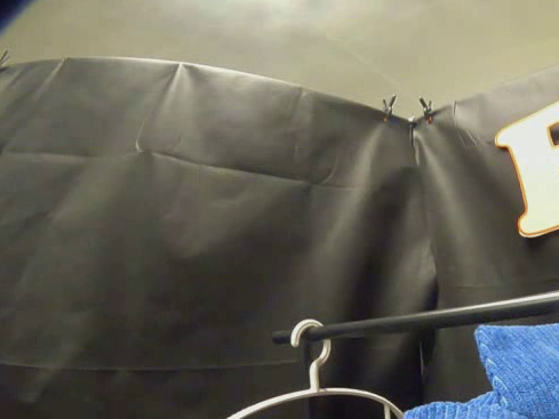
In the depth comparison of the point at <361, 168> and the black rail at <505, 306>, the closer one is the black rail at <505, 306>.
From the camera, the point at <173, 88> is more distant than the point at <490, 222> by 10.1 cm.
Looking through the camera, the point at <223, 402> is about 46.4 cm away.
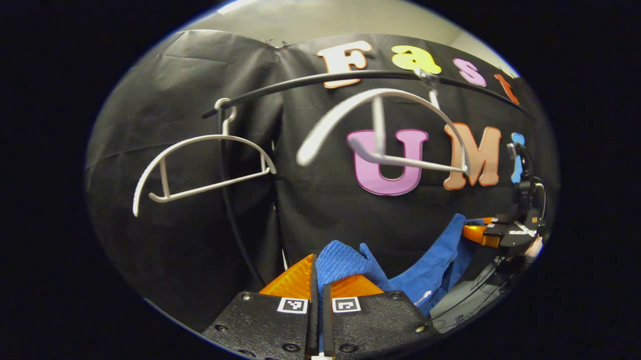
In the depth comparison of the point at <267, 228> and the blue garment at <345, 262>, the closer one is the blue garment at <345, 262>.
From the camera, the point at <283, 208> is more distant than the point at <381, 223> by 10.4 cm.
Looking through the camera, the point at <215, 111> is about 23.2 cm away.
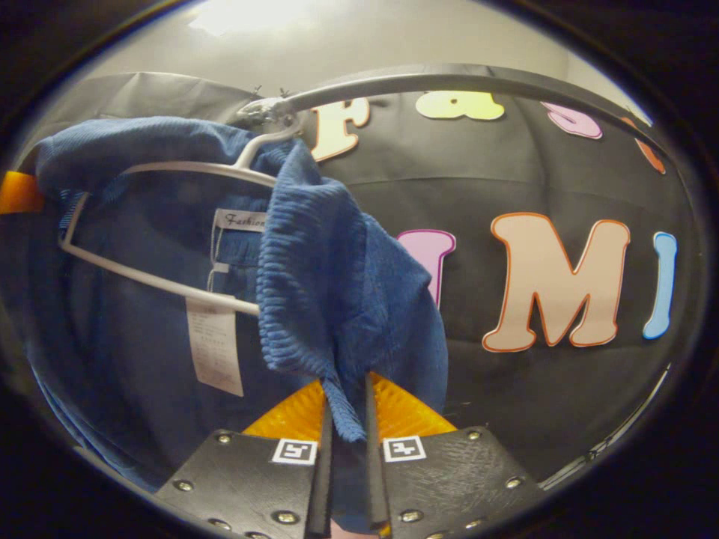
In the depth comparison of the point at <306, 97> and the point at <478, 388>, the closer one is the point at <306, 97>.
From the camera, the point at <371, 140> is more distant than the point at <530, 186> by 20.0 cm.
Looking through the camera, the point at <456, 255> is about 45.8 cm away.
